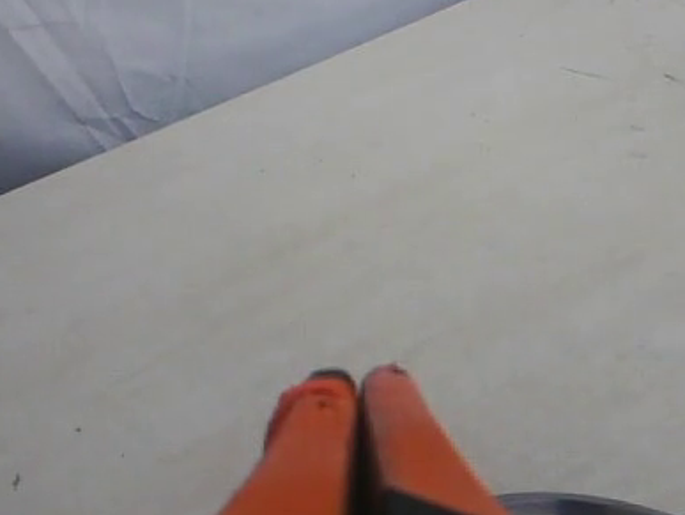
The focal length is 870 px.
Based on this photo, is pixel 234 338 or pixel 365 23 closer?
pixel 234 338

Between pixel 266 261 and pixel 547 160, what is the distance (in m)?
0.184

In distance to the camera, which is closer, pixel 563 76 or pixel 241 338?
pixel 241 338

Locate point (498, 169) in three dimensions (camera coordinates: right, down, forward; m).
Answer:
(0.097, -0.055, 0.537)

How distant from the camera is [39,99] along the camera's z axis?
24.78 inches

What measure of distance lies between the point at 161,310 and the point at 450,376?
0.557 ft

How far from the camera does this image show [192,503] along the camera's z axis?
1.351 feet

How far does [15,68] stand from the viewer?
0.607m

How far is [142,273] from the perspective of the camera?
522 mm

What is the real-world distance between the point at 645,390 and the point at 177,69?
41.9 cm

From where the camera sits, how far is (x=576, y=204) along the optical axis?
0.505 metres

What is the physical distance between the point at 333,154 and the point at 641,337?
0.232m

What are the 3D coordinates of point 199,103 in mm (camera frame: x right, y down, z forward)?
(-114, -123, 688)

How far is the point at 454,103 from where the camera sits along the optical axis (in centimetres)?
58.9

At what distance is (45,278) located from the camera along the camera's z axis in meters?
0.532

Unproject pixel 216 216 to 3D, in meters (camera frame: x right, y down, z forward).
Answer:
(-0.079, -0.026, 0.547)

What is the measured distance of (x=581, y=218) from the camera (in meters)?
0.496

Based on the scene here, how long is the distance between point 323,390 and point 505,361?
34.0 cm

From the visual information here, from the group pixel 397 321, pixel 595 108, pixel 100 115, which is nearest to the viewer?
pixel 397 321

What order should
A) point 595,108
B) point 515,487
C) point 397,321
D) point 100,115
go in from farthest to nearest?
point 100,115 > point 595,108 > point 397,321 > point 515,487

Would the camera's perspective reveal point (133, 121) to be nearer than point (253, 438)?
No

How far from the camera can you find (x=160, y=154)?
0.602m

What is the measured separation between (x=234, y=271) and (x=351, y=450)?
1.384 ft
